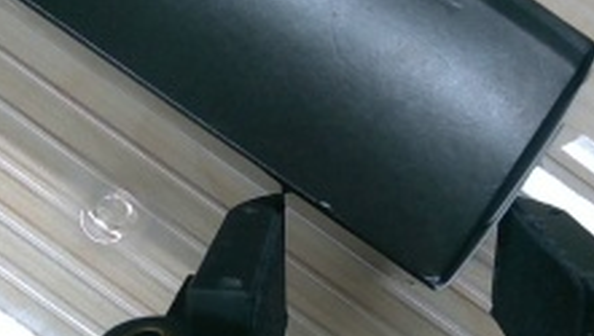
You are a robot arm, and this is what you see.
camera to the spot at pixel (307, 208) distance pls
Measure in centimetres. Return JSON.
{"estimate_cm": 15}
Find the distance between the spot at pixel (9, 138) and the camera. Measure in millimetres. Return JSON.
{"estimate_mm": 151}
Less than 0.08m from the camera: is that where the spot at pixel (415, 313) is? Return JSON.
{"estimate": false}
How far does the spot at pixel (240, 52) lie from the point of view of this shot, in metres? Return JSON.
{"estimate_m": 0.10}
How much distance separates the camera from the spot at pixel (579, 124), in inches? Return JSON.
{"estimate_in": 6}
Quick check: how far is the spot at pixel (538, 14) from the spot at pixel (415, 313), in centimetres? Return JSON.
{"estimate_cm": 8}
